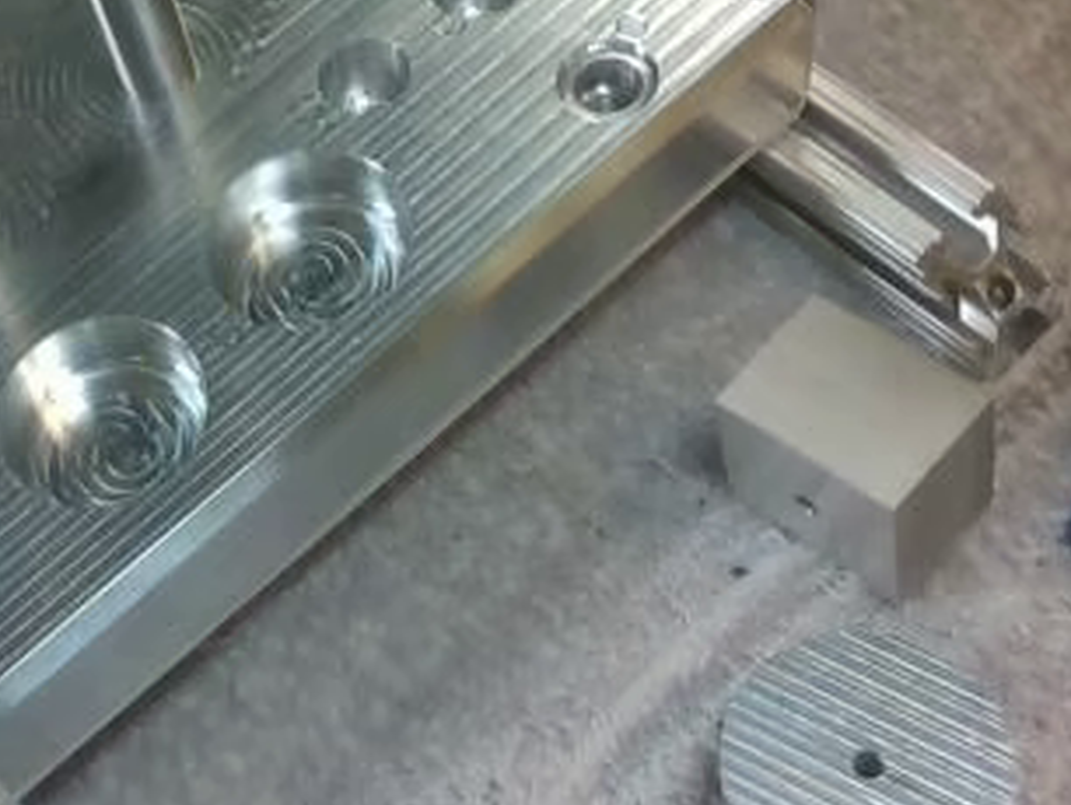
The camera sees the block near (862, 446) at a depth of 384 mm.
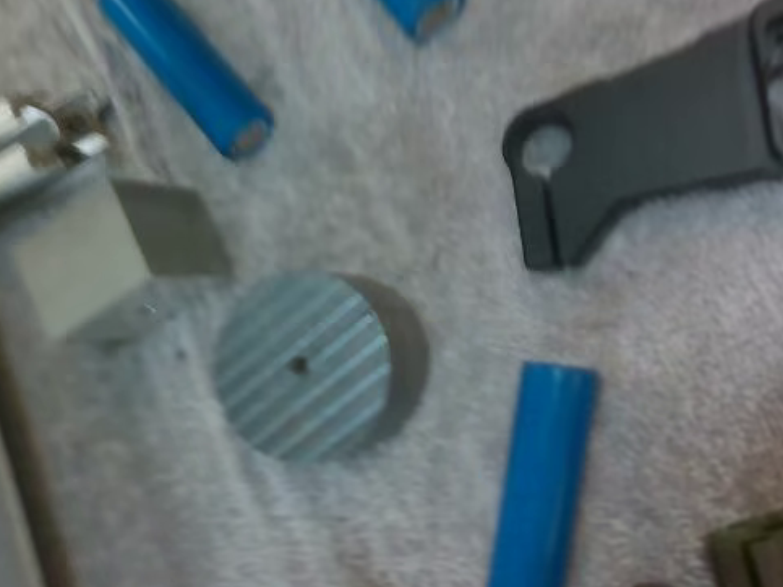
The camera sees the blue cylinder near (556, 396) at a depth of 234 mm.
